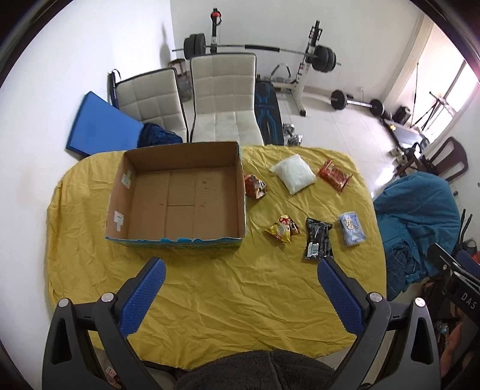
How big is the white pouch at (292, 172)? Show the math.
True size ≈ 10.6 cm
Edge pixels: (283, 159), (303, 188)
Size in pixels = √((303 - 283)² + (188 - 159)²) = 35 px
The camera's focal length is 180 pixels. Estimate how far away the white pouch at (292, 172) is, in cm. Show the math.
Distance = focal length · true size / size in pixels = 180 · 10.6 / 35 = 54.5 cm
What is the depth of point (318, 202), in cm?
53.0
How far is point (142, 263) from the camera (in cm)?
42.5
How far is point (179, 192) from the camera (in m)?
0.52
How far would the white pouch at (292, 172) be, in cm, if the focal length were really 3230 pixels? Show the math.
Distance = focal length · true size / size in pixels = 3230 · 10.6 / 35 = 978.2 cm
